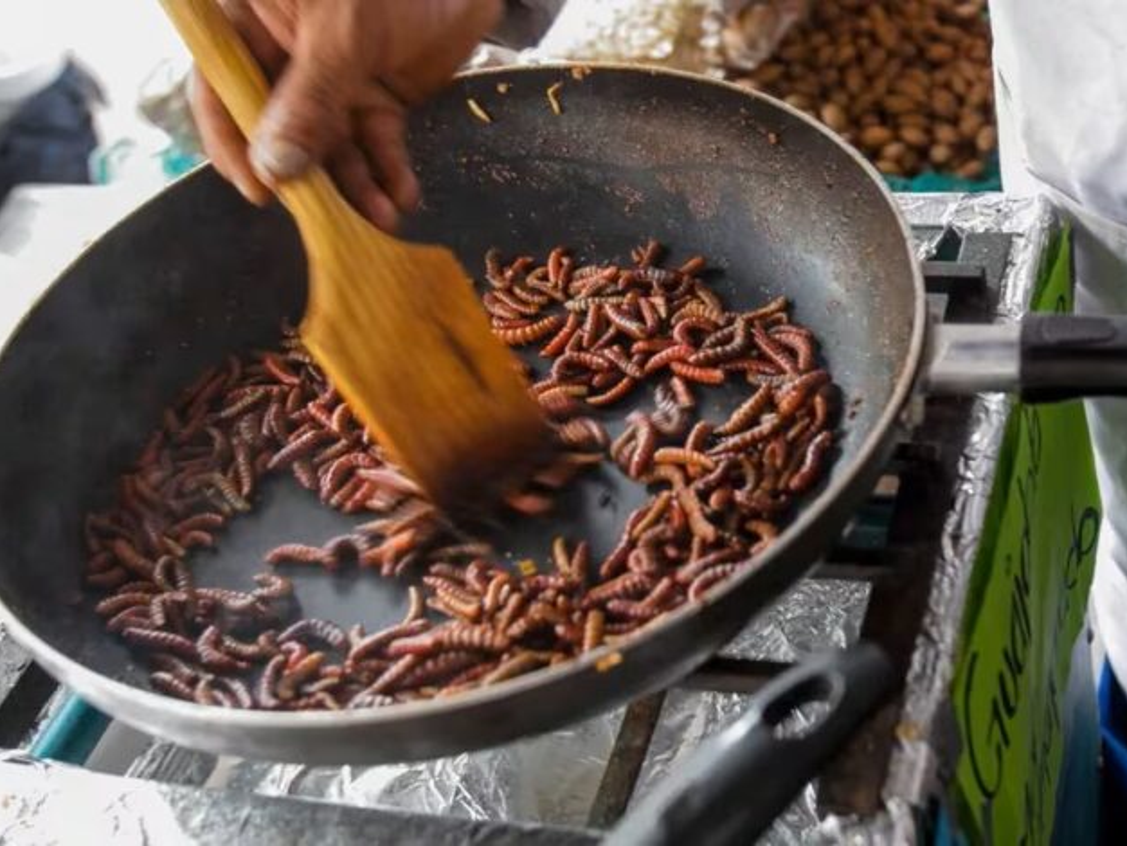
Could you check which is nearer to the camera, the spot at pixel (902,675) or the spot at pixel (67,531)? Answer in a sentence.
Pretty sure it's the spot at pixel (902,675).
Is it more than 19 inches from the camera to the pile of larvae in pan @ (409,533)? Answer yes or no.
Yes.
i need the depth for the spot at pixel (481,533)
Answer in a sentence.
Its depth is about 24.3 inches.
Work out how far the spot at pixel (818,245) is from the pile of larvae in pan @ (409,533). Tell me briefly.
Around 6.2 inches, point to point.
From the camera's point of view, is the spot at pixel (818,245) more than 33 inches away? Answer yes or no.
No.
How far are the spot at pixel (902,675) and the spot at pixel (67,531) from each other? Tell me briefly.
~10.4 inches
